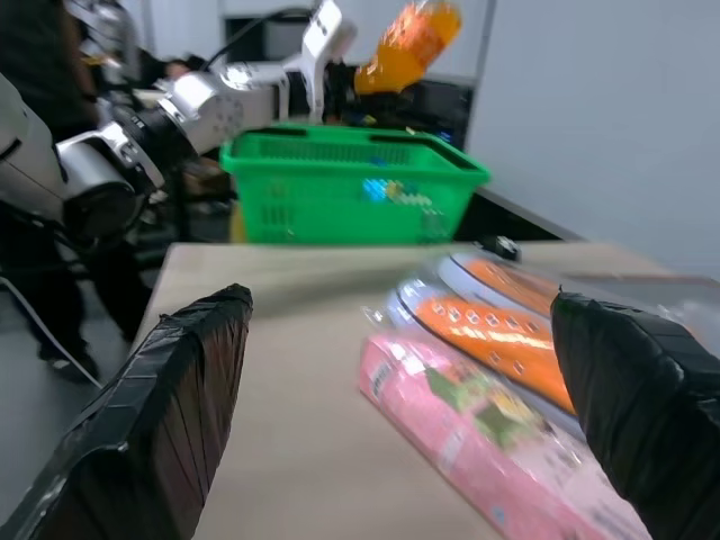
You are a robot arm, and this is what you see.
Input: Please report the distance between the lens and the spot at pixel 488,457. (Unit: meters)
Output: Maybe 0.281m.
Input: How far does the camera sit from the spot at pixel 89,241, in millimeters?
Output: 371mm or so.
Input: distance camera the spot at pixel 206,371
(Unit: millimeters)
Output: Roughly 72mm from the viewpoint.
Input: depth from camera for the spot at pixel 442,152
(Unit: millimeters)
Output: Roughly 785mm from the viewpoint.
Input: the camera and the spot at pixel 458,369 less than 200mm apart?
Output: nope
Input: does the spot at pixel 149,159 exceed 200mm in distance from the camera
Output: yep
